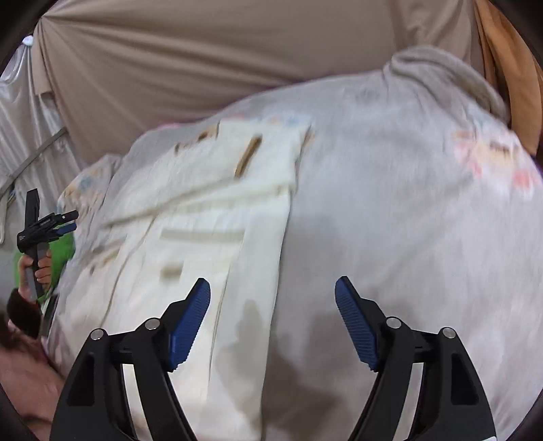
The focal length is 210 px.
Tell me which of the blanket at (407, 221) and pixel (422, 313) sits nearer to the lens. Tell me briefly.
Pixel (422, 313) is in front.
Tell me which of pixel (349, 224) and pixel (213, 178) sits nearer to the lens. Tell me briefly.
Pixel (349, 224) is in front.
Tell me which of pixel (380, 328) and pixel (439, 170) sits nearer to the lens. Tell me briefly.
Pixel (380, 328) is in front.
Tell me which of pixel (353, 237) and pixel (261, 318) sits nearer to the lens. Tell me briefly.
Pixel (261, 318) is in front.
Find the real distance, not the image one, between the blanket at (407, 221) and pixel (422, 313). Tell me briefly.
About 0.11 metres apart.
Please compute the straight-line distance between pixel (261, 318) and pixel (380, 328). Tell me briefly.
Best guess: 0.13 metres.
